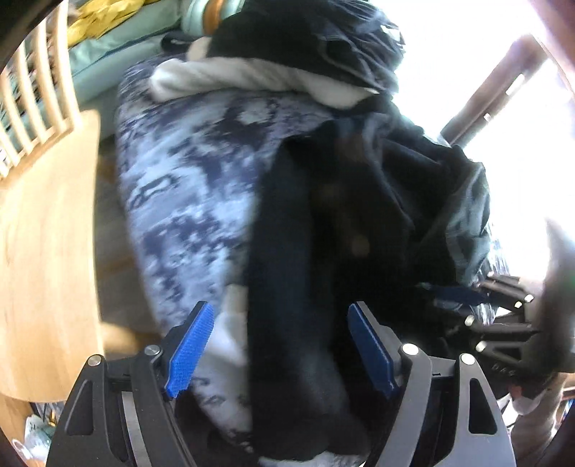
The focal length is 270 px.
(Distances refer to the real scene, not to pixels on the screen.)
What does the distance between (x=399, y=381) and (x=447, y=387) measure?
0.020 metres

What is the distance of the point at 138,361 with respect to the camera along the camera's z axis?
0.058 meters

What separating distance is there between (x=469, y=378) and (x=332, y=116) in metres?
0.363

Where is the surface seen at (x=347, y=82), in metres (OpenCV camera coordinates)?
(0.097, -0.245, 0.291)

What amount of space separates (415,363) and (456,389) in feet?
0.055

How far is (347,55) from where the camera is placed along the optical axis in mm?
251

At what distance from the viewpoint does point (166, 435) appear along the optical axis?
0.037 metres

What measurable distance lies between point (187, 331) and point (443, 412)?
3.45 inches

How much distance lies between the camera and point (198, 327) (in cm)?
8.6

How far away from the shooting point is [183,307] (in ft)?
0.722

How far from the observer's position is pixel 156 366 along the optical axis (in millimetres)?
60

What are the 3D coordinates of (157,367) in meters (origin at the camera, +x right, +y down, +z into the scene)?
(-0.037, 0.035, 0.061)

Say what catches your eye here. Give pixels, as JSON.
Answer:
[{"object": "pale wooden chair", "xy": [42, 223]}, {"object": "black garment", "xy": [287, 272]}, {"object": "blue-and-white patterned cover", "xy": [186, 186]}]

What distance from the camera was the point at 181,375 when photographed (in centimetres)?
6.4

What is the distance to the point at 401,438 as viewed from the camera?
0.037 meters
